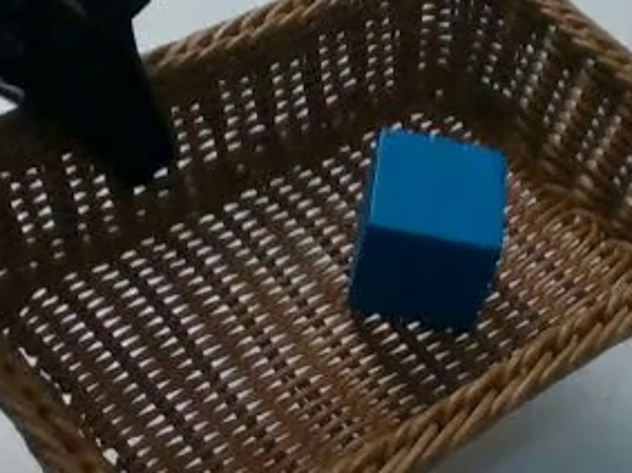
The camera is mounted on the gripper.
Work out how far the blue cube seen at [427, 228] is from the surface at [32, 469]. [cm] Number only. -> 21
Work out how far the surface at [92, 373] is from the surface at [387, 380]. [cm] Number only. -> 11
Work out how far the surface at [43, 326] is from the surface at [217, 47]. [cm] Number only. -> 12
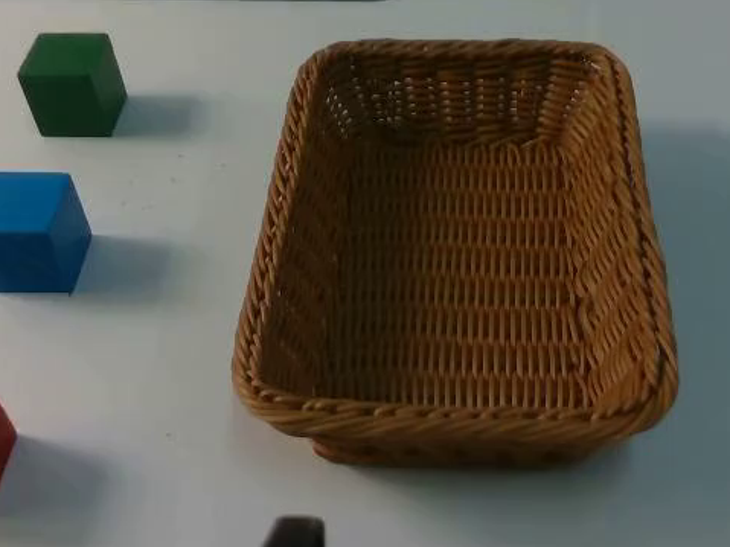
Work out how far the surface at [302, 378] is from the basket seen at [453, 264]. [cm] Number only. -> 13
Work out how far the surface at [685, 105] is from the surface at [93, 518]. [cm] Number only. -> 46
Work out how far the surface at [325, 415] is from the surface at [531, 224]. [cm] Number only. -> 22
